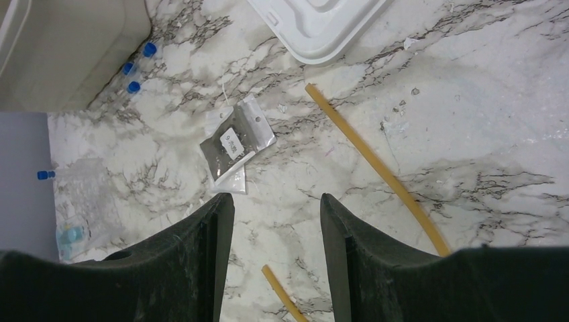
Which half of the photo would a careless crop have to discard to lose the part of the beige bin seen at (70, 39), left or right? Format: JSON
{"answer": "left"}
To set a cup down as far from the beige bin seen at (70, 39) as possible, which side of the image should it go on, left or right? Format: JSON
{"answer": "right"}
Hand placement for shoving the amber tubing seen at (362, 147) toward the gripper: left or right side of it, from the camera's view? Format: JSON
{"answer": "right"}
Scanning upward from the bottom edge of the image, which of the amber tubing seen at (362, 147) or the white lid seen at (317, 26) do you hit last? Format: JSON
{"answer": "the white lid"}
